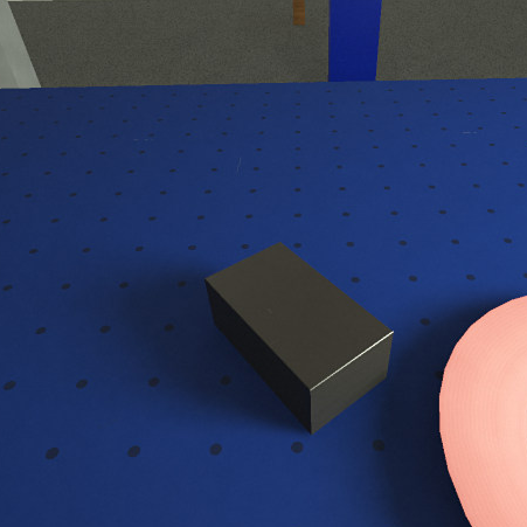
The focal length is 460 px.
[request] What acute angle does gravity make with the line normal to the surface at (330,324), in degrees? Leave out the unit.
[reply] 0
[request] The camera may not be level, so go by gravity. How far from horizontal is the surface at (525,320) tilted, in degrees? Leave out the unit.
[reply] 15
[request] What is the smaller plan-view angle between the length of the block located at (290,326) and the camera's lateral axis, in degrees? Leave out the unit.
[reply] 55
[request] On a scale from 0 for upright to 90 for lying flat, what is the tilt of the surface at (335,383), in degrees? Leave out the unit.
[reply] 0
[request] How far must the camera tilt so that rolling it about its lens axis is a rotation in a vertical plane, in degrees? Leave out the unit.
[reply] 40
